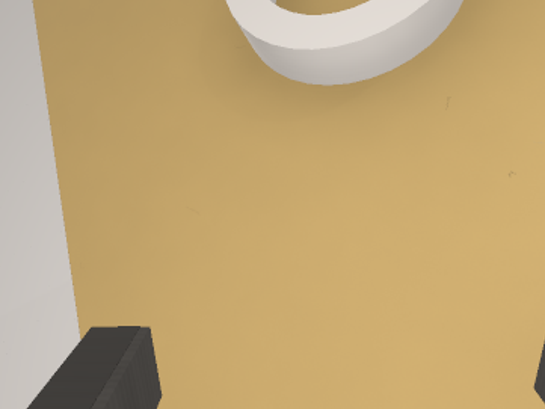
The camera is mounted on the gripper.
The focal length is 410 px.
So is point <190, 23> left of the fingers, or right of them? left
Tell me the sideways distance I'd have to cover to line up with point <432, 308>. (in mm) right: 35
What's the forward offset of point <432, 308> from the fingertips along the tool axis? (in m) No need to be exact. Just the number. 0.05
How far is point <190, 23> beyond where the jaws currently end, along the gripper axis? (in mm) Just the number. 173
